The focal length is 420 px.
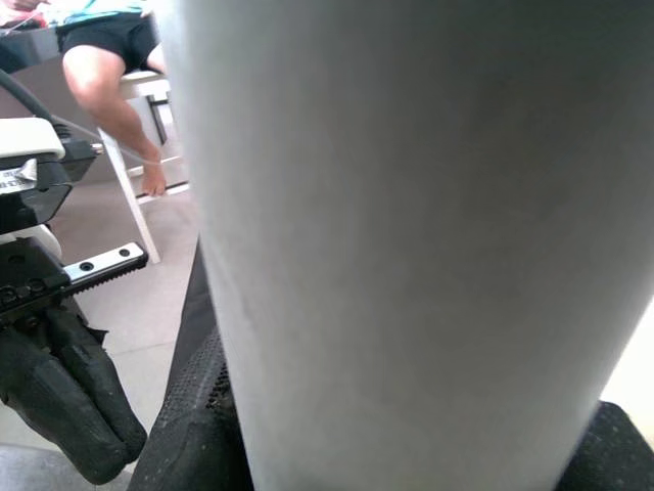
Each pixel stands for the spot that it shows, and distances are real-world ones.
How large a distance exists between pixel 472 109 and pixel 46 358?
7.23 inches

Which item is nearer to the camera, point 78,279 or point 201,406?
point 201,406

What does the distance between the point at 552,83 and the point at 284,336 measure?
0.043 m

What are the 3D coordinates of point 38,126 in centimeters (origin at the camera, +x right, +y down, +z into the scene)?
(-10.5, -4.2, 15.0)

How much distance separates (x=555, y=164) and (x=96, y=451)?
175mm

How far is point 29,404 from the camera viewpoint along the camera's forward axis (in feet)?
0.500

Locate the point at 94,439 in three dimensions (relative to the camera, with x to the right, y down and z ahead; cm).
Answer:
(-8.6, 7.3, 15.3)

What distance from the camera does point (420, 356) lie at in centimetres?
5.2

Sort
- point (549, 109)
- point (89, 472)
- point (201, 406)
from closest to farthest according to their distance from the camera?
point (549, 109) → point (201, 406) → point (89, 472)

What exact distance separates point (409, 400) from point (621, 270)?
3.1 cm

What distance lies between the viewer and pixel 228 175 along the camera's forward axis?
52 mm

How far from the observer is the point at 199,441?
0.201 feet

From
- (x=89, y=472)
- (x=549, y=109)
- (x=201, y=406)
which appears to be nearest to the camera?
(x=549, y=109)

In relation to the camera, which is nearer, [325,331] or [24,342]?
[325,331]

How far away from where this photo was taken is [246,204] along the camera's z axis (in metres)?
0.052

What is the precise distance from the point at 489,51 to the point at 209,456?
6.4 centimetres

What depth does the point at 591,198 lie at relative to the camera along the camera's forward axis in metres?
0.045

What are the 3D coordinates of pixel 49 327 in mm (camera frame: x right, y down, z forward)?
(-119, 37, 177)

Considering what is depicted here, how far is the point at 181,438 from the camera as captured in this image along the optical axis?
61 mm

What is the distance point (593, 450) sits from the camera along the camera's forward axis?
6.2 cm

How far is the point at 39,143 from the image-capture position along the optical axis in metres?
0.147

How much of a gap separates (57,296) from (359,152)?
0.187m

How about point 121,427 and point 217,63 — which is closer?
point 217,63
